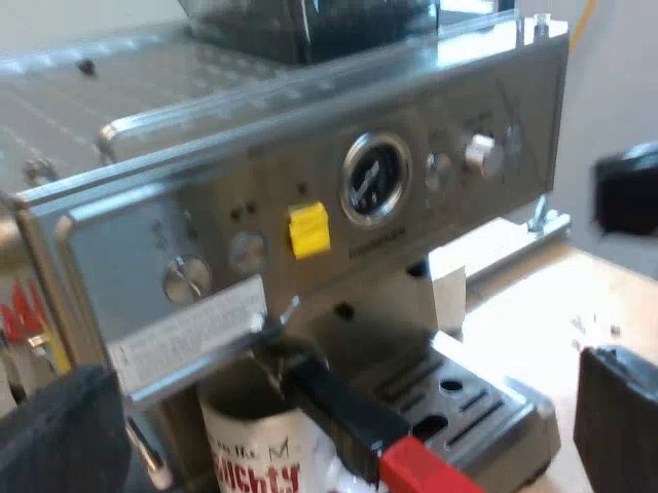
[request] Let me check the distance from the espresso machine @ [308, 169] to the point at [162, 99].
[reply] roughly 8.0cm
[request] Can you tell how much farther the camera is from the point at [162, 99] than from the point at [82, 342]?
[reply] roughly 5.8cm
[request] Depth reading at the espresso machine @ [308, 169]?
[reply] roughly 26.3cm
[request] The point at [636, 299] — depth?
[reply] roughly 68.2cm
[request] In this image, is the point at [129, 344] over 10cm away from the camera?
[reply] yes
[request] How far away from the viewer does the point at [331, 77] sit?
[reply] roughly 28.1cm
